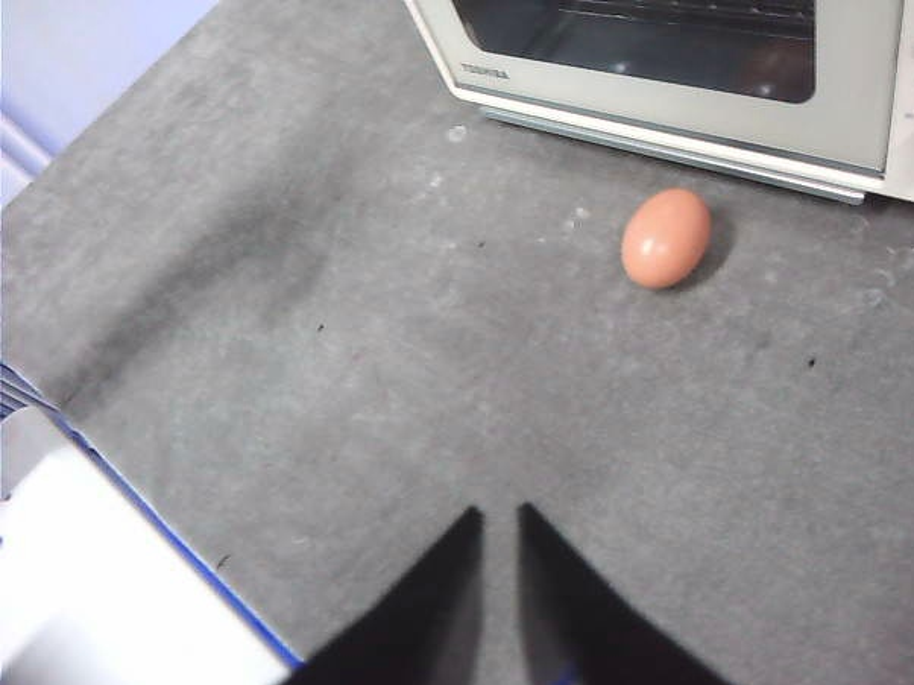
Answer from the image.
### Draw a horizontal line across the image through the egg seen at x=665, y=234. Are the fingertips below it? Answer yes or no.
Yes.

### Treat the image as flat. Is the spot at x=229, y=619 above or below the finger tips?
In the image, the spot at x=229, y=619 is below the finger tips.

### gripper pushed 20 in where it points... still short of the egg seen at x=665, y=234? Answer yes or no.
No

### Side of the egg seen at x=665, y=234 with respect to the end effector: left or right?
For the egg seen at x=665, y=234, it's right.

